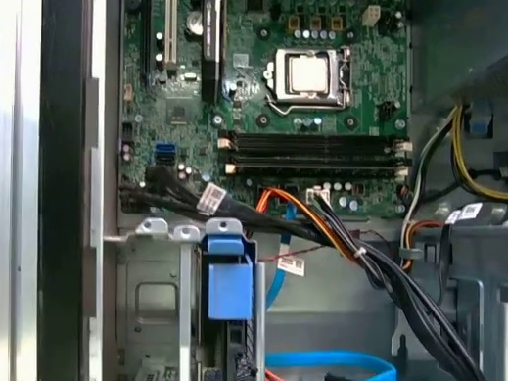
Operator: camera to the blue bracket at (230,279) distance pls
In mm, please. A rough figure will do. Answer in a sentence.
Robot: It's about 186 mm away.
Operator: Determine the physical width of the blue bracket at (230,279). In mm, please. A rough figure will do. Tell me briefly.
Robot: About 22 mm, judging by the image.
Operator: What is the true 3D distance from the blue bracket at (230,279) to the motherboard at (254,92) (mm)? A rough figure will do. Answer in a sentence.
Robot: I'd say 202 mm.
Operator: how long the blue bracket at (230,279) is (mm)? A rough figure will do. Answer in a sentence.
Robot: It's 40 mm long.
